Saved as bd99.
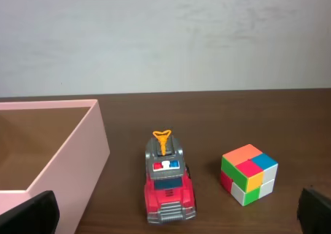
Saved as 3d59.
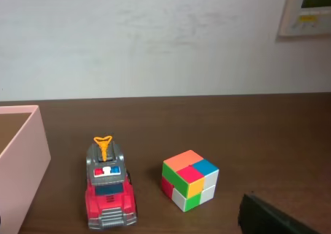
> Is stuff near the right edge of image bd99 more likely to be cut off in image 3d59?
no
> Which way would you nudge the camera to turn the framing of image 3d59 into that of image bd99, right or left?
left
